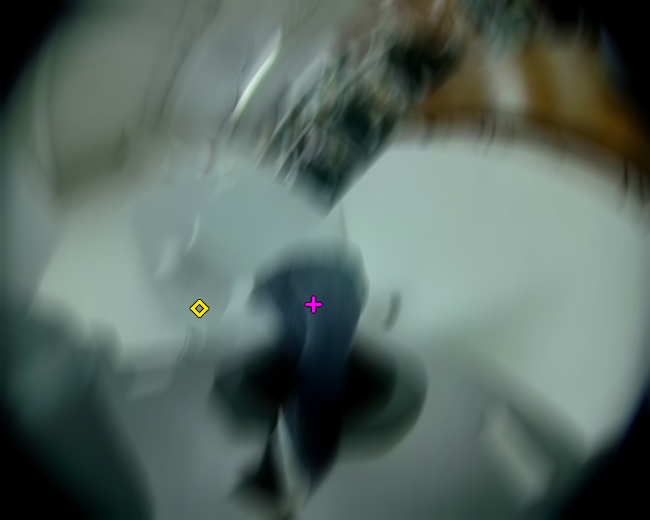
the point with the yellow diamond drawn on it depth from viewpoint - 0.751 m
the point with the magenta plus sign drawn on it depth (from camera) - 0.077 m
